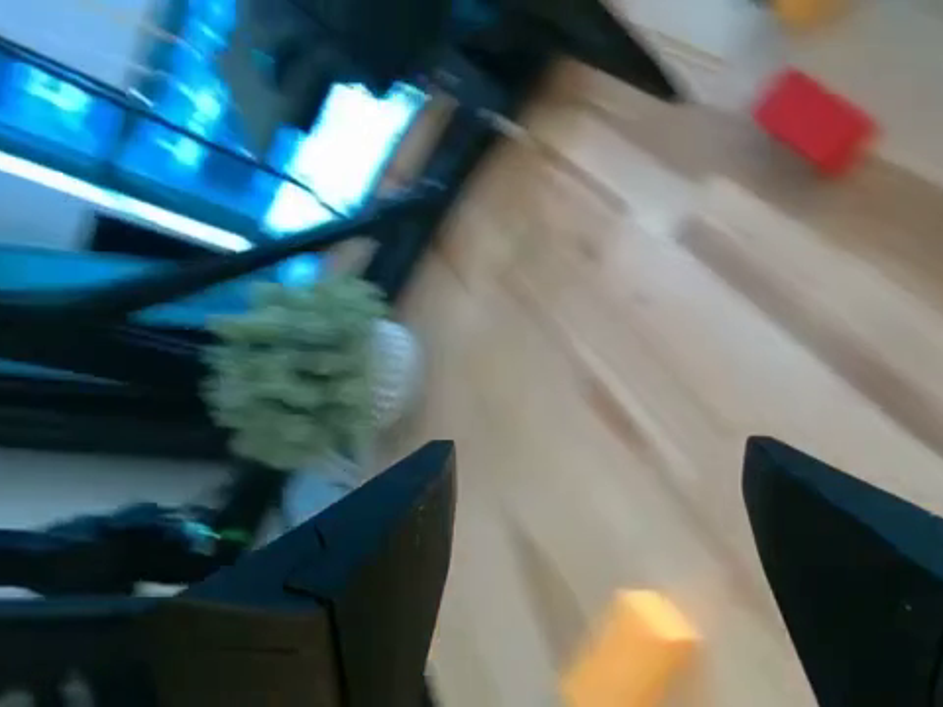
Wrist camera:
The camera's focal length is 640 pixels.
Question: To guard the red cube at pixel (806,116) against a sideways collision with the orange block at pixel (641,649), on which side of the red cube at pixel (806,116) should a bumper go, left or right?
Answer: Left

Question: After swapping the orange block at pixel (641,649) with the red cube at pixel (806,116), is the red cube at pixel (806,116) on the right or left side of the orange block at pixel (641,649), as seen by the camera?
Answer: Left

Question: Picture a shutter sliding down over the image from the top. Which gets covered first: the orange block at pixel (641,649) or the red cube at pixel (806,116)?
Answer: The red cube

